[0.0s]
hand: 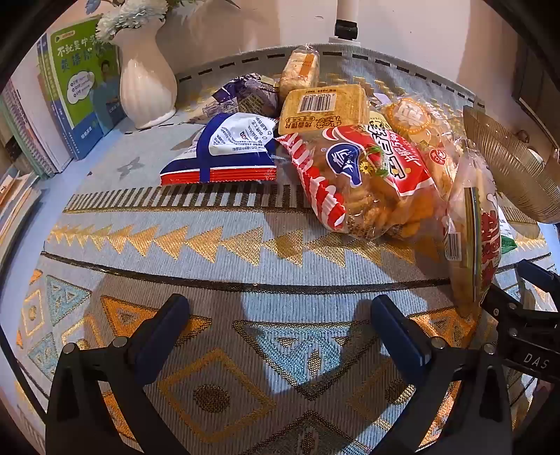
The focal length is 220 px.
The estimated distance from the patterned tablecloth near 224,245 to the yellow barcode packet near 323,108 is 5.3 inches.
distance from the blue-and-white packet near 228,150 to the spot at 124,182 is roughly 5.3 inches
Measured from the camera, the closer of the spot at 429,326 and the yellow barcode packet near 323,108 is the spot at 429,326.
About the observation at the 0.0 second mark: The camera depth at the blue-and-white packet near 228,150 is 5.6 inches.
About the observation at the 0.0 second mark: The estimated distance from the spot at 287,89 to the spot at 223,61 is 6.5 inches.
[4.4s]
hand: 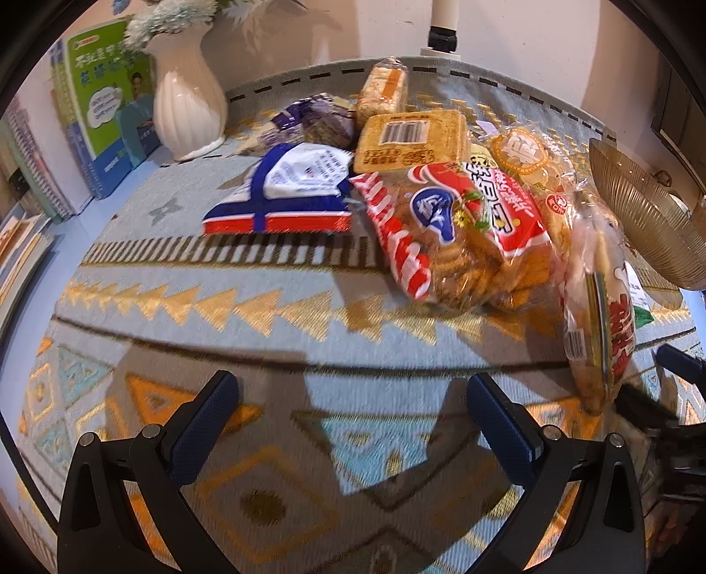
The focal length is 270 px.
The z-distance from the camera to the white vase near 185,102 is 7.7 inches.
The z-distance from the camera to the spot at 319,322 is 5.2 inches.
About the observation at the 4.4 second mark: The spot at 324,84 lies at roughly 9.7 inches from the camera.
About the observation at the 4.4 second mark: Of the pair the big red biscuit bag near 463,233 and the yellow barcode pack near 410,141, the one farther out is the yellow barcode pack.
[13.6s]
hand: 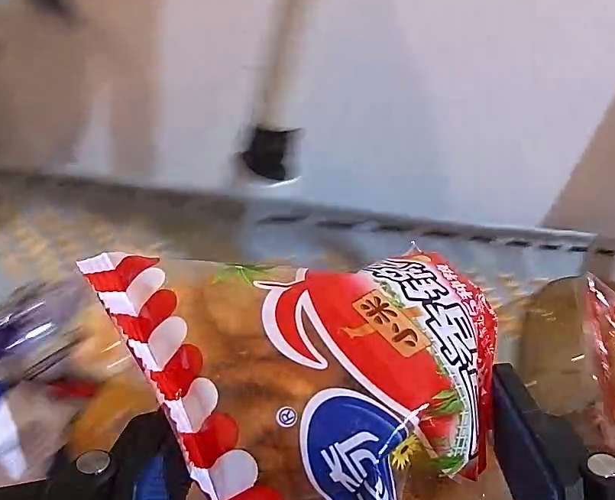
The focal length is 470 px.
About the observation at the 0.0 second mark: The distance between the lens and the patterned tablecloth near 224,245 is 5.4 inches.
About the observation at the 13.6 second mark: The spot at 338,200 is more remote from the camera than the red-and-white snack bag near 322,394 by 12.3 inches.
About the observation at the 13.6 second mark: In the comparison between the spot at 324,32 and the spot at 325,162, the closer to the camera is the spot at 324,32.
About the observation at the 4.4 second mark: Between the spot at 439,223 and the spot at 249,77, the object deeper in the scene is the spot at 249,77.
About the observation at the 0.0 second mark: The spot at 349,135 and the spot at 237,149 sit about 3.0 inches from each other.
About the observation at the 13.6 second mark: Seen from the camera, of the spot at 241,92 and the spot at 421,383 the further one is the spot at 241,92.
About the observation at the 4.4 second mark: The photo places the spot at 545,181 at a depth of 6.7 inches.
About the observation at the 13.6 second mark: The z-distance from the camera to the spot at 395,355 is 3.8 inches.
